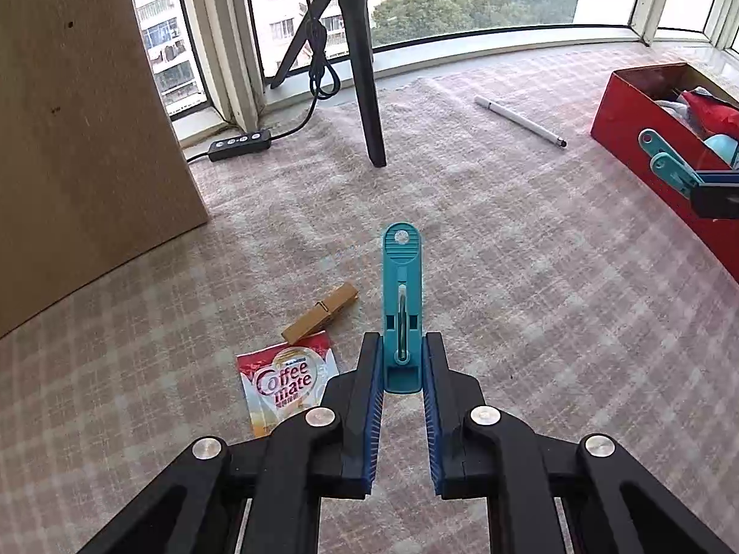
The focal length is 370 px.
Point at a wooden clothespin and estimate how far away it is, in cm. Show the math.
Pixel: (321, 313)
Endpoints: (286, 341), (354, 286)
Span in pixels = sqrt((354 - 286)^2 + (341 - 286)^2) = 87 px
Actual span: about 5.8 cm
Distance from the camera = focal length * actual span / span in pixels = 370 * 5.8 / 87 = 24.7 cm
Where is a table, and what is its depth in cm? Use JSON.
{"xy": [531, 290], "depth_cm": 26.3}
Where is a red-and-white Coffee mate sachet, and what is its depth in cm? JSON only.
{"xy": [286, 381], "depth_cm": 21.4}
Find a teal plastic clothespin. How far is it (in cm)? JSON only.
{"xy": [401, 302], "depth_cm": 11.5}
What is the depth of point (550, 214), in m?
0.309
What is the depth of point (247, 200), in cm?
31.2
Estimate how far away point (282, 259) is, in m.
0.274
